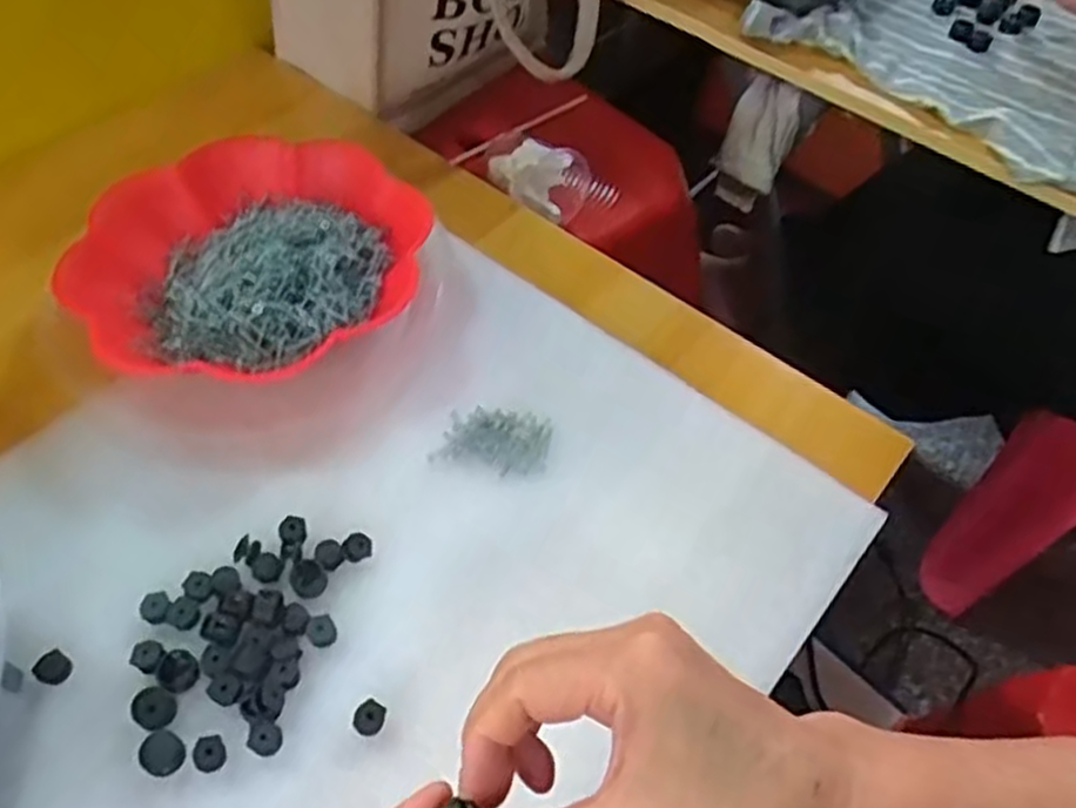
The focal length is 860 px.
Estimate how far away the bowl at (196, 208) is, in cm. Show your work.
Edges: (56, 265), (419, 284)
Actual size ~ 22.5 cm
Size in pixels = sqrt((419 - 56)**2 + (284 - 265)**2) = 363 px
Distance = focal length * actual size / size in pixels = 860 * 22.5 / 363 = 53.3 cm
